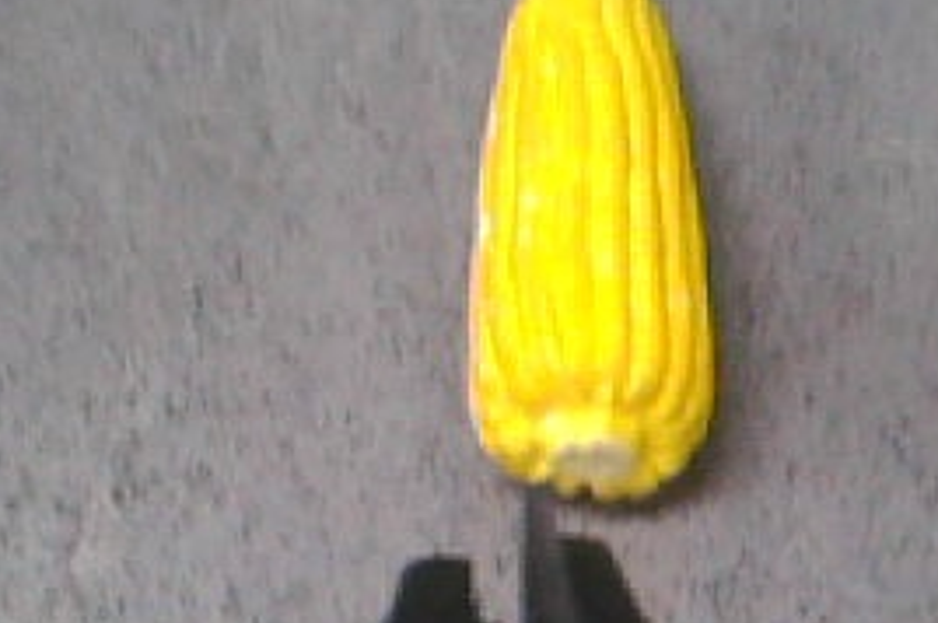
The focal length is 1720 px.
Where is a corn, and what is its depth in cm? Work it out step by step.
Pixel: (586, 285)
Endpoints: (481, 211), (698, 211)
Apparent size = 698 - 481 = 217 px
Actual size ≈ 4.8 cm
Distance = focal length · actual size / apparent size = 1720 · 4.8 / 217 = 38.0 cm
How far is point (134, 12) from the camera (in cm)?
49.9
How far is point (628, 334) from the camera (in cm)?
34.4
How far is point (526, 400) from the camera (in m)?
0.34
